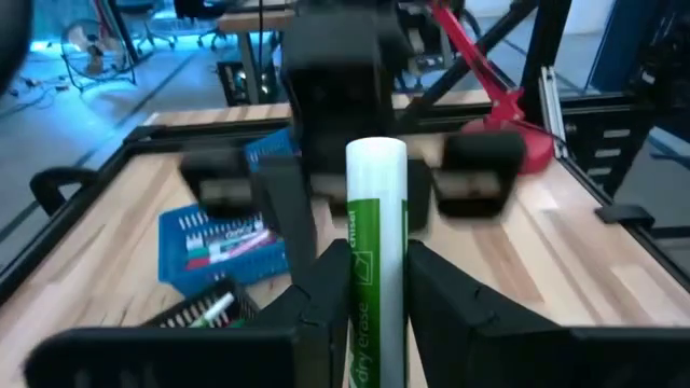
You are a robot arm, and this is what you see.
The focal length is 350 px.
Prompt: Checking: how far is point column 118, row 154 from my camera right now? No need to be exact.
Response: It's 0.61 metres away.

Prompt: Relative to the camera, is point column 201, row 71 farther off than point column 92, row 268?
Response: yes

Prompt: What is the distance between the camera and point column 626, row 168? No need to be exact.
Response: That's 0.68 metres.

Prompt: What depth does the camera see point column 640, row 273 at? No need to be exact.
Response: It's roughly 0.36 metres from the lens.

Prompt: How distant is point column 201, row 71 from point column 118, row 154? No need to be exact.
Response: They're about 3.74 metres apart.

Prompt: Point column 547, row 33 closer than point column 183, row 33?
Response: yes

Prompt: Determine the distance from point column 92, row 268 to point column 547, row 33. No need to be exact.
Response: I'd say 0.72 metres.

